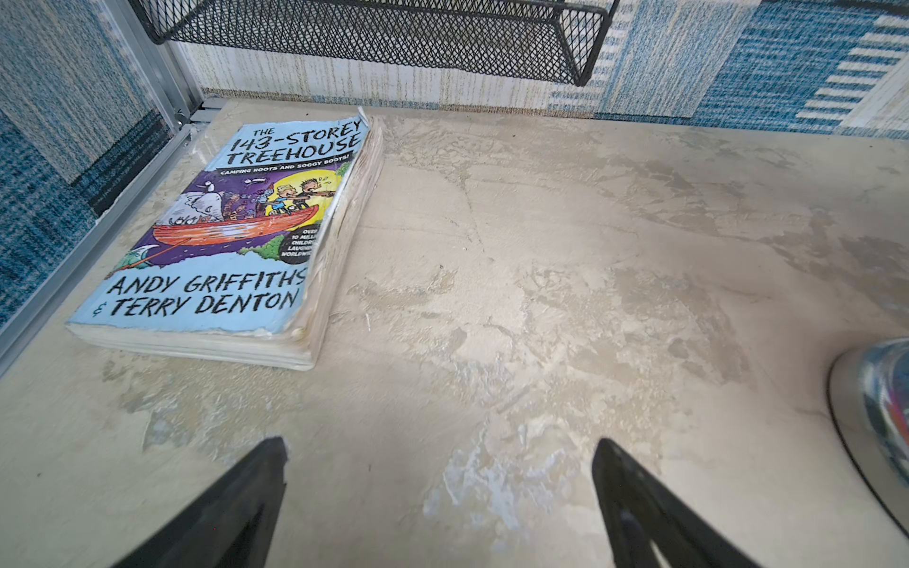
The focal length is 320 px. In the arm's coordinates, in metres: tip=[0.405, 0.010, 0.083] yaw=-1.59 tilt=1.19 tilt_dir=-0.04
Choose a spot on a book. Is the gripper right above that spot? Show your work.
Book: pixel (222, 287)
Going straight down, the gripper lands at: (430, 496)
Offset right in the picture: about -0.113 m
Offset up in the picture: about 0.082 m
Picture right, in the arm's axes = (cos(yaw), sin(yaw)) = (cos(-1.59), sin(-1.59)) = (-0.019, -1.000)
Picture up, in the arm's axes = (-sin(yaw), cos(yaw)) = (1.000, -0.019)
Move = offset right * picture right + offset up * picture up = -0.113 * (-0.019, -1.000) + 0.082 * (1.000, -0.019) = (0.084, 0.111) m
New position = tip + move = (0.405, 0.010) + (0.084, 0.111) = (0.489, 0.121) m
Distance to move = sqrt(0.084^2 + 0.111^2) = 0.139 m
Lined up (within 0.02 m)? 0.139 >= 0.02, so no
